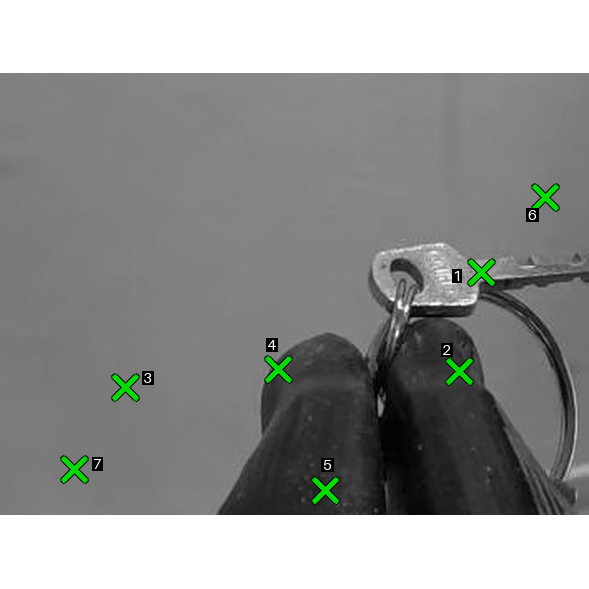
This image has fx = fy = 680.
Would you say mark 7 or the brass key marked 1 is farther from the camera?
Mark 7 sits farther back.
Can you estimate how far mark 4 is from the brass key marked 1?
Roughly 38 mm in a straight line.
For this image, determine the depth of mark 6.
The camera is 802 mm from mark 6.
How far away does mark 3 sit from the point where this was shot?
Maybe 822 mm.
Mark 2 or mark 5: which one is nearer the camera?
It looks like mark 5 is nearer.
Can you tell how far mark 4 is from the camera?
Roughly 89 mm.
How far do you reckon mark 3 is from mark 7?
Looks like 142 mm.
